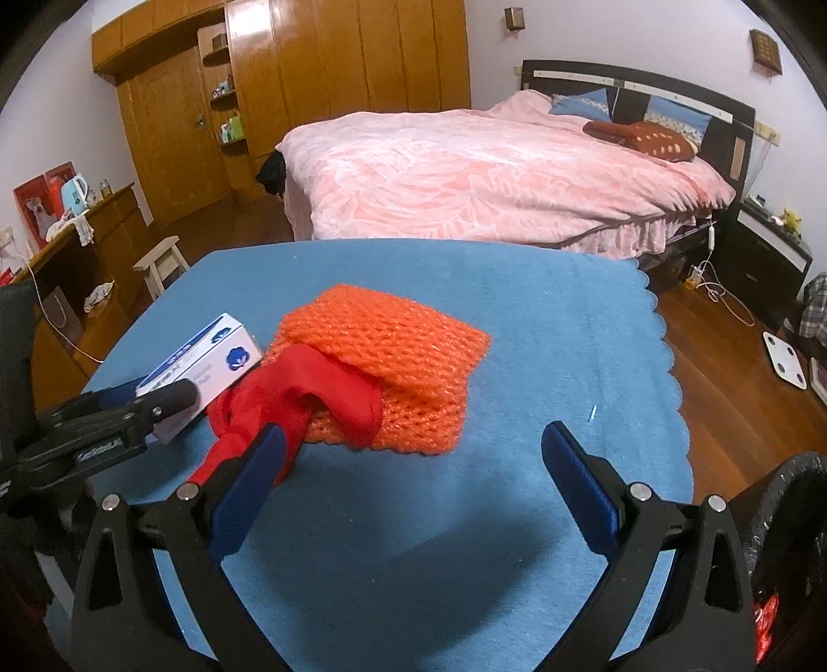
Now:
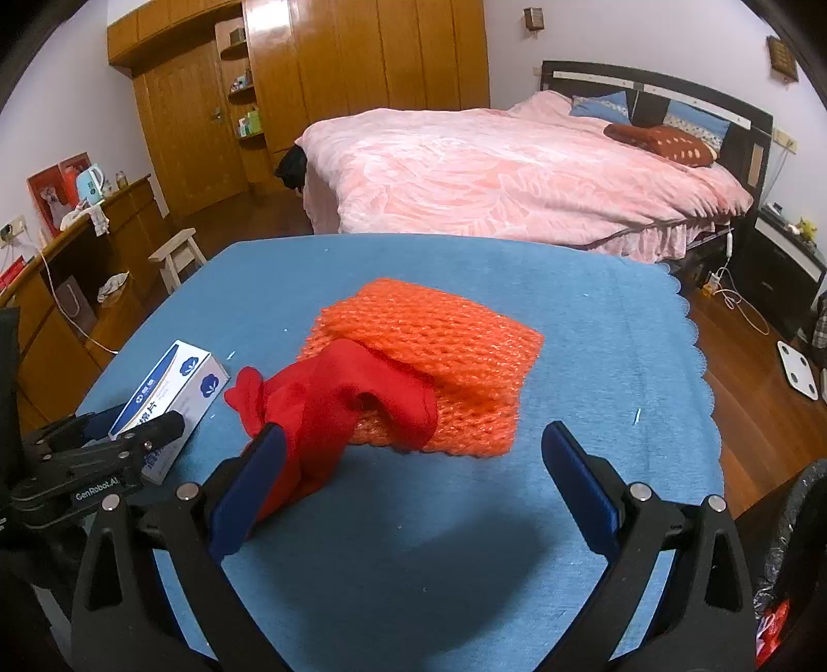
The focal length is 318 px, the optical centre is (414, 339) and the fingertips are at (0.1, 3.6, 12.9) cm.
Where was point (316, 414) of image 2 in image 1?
[271, 415]
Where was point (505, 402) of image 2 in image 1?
[448, 401]
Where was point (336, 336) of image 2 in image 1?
[294, 342]
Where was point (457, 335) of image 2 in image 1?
[399, 337]
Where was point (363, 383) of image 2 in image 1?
[307, 385]
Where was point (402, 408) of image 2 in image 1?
[347, 408]
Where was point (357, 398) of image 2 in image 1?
[302, 399]
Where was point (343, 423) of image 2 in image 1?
[296, 423]
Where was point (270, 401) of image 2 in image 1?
[233, 403]
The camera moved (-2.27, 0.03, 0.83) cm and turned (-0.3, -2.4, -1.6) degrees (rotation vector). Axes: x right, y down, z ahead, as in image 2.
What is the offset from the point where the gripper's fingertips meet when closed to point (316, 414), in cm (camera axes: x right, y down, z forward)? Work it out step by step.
In image 1: (271, 415)
Lens distortion: too large to triangulate
Estimated depth ≈ 14.3 cm
Right of the camera ≈ -4.7 cm
Down from the camera ≈ 3.6 cm
Offset = (right, down, depth) − fingertips = (-4.7, 3.6, 14.3) − (0.1, 3.6, 12.9) = (-4.8, 0.0, 1.4) cm
Between the fingers? maybe
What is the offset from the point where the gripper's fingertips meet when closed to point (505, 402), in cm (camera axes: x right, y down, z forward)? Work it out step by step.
In image 1: (448, 401)
Lens distortion: small
Corrected for the turn = (448, 401) rotated by (0.3, 2.4, 1.6) degrees = (460, 401)
Disparity in x = 460 − 505 = -45 px
Pixels from centre = 460 − 414 = 46 px
Depth = (focal length × move right − pixels from centre × move ahead) ÷ disparity = (318 × (-2.27) − 46 × 0.83) ÷ (-45) = (-721.86 − 38.18) ÷ (-45) = -760.04 ÷ (-45) = 16.9 cm
Right of the camera ≈ 5.0 cm
Down from the camera ≈ 3.5 cm
Offset = (right, down, depth) − fingertips = (5.0, 3.5, 16.9) − (0.1, 3.6, 12.9) = (4.9, -0.1, 4.0) cm
Between the fingers? no
